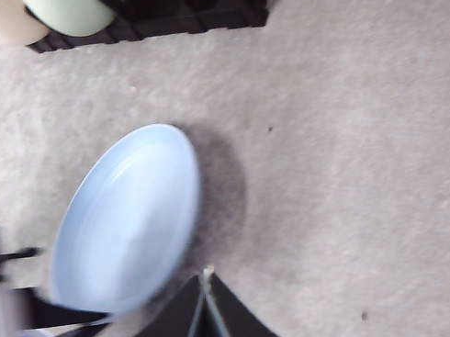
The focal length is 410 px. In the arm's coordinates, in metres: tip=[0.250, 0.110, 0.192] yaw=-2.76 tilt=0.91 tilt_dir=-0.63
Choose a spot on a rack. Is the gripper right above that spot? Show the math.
Rack: at (180, 8)
Going straight down, the gripper lands at: (360, 327)
Offset right in the image ≈ -0.127 m
Offset up in the image ≈ 0.306 m
Image right, in the arm's axes = (cos(yaw), sin(yaw)) = (cos(-2.76), sin(-2.76)) = (-0.928, -0.372)
Image up, in the arm's axes = (-sin(yaw), cos(yaw)) = (0.372, -0.928)
Move = offset right * image right + offset up * image up = -0.127 * (-0.928, -0.372) + 0.306 * (0.372, -0.928) = (0.232, -0.237) m
Goal = tip + move = (0.250, 0.110) + (0.232, -0.237) = (0.482, -0.127) m
Length of the move = sqrt(0.232^2 + (-0.237)^2) = 0.332 m
Lined up (within 0.02 m)? 0.332 >= 0.02, so no
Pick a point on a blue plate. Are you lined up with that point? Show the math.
Blue plate: at (130, 215)
Going straight down, the gripper lands at: (360, 327)
Offset right in the image ≈ -0.219 m
Offset up in the image ≈ 0.119 m
Image right, in the arm's axes = (cos(yaw), sin(yaw)) = (cos(-2.76), sin(-2.76)) = (-0.928, -0.372)
Image up, in the arm's axes = (-sin(yaw), cos(yaw)) = (0.372, -0.928)
Move = offset right * image right + offset up * image up = -0.219 * (-0.928, -0.372) + 0.119 * (0.372, -0.928) = (0.248, -0.029) m
Goal = tip + move = (0.250, 0.110) + (0.248, -0.029) = (0.498, 0.081) m
Length of the move = sqrt(0.248^2 + (-0.029)^2) = 0.250 m
Lined up (within 0.02 m)? 0.250 >= 0.02, so no
